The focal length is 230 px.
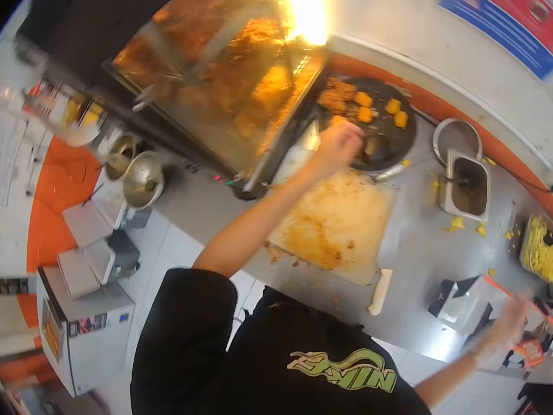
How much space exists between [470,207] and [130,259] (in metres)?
2.042

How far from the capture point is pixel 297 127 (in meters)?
0.624

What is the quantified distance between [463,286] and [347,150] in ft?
1.518

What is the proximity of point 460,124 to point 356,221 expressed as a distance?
459 millimetres

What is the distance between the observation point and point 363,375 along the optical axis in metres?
0.217

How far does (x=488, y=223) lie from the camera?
1.599 ft

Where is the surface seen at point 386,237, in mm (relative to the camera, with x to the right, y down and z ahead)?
(287, 78, 543)

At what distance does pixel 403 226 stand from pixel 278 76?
50.3cm

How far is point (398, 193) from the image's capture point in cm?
55.7

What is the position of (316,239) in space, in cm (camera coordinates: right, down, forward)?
(10.3, 8.3, 58.5)

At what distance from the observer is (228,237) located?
1.215ft

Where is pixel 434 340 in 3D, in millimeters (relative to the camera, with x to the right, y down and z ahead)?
(464, 401, 471)

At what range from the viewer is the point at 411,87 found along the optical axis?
0.518 metres

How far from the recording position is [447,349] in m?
0.463

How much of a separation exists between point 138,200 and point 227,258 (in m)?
0.510

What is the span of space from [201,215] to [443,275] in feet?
2.540

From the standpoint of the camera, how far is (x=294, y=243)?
1.960ft

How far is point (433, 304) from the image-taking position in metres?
0.490
